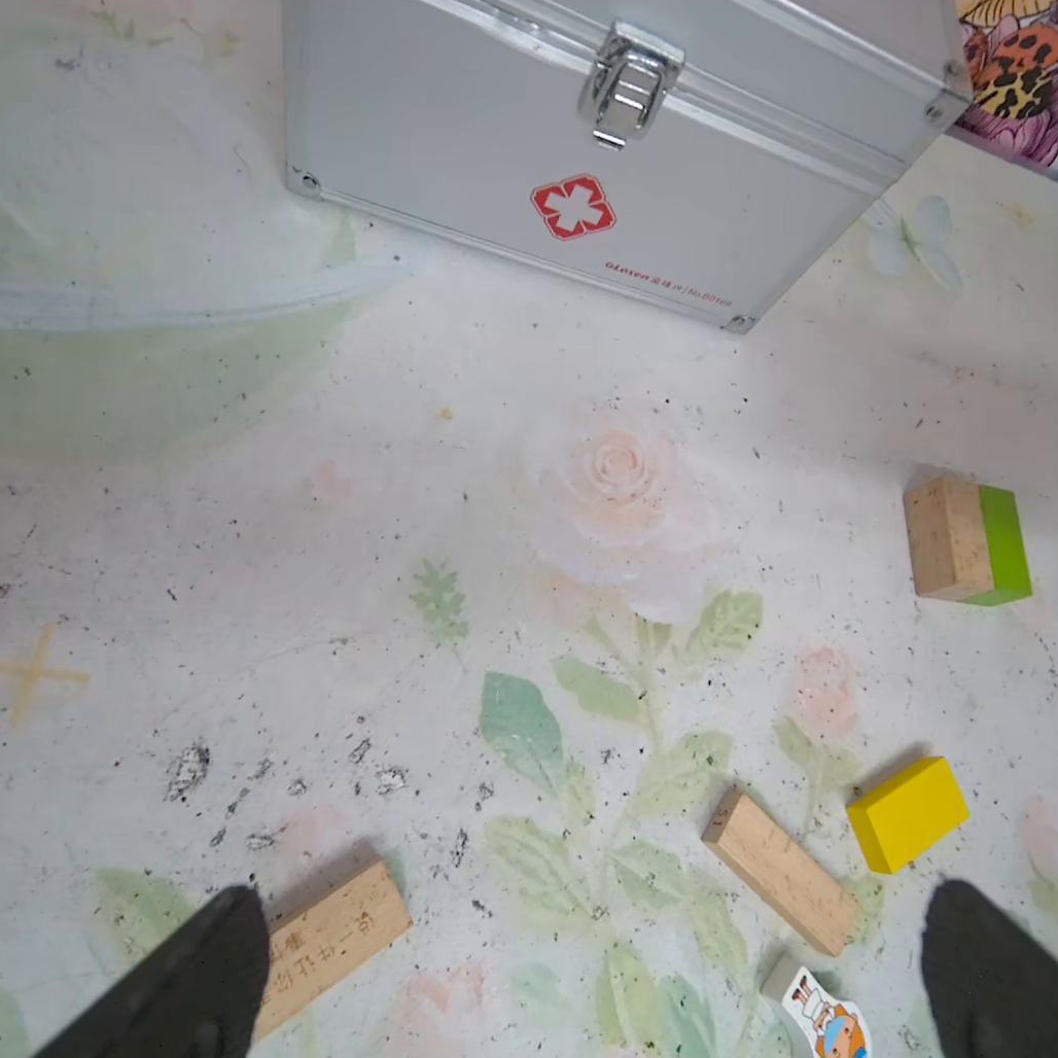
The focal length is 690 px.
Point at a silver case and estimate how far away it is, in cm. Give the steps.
Position in the image: (471, 119)
Edges: (284, 135), (938, 135)
Span in pixels = 938 - 284 = 654 px
True span ~ 27.2 cm
Depth = focal length * true span / span in pixels = 690 * 27.2 / 654 = 28.7 cm
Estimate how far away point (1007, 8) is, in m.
0.512
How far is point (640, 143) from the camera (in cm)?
29.1
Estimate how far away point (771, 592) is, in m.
0.364
